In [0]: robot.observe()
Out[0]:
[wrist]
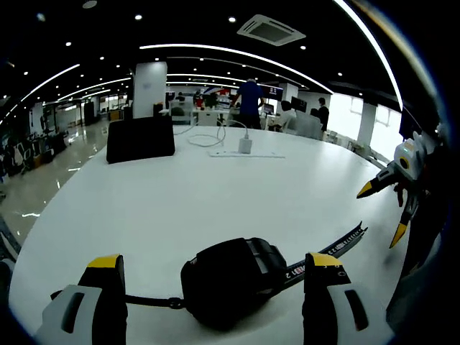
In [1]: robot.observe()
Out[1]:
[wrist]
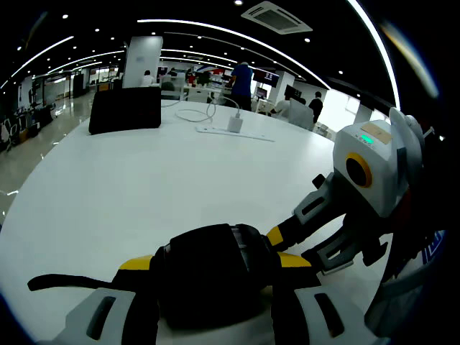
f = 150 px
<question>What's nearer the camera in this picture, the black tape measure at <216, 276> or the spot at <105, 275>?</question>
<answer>The black tape measure at <216, 276></answer>
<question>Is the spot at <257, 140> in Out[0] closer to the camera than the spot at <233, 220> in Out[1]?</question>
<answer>No</answer>
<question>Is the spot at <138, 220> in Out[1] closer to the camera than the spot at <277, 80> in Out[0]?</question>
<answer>Yes</answer>
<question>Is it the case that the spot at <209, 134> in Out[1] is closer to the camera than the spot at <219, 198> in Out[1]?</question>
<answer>No</answer>
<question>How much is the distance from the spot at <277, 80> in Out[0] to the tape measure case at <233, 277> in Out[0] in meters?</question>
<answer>Approximately 7.26 m</answer>
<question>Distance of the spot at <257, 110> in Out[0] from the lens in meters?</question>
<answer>Approximately 2.81 m</answer>
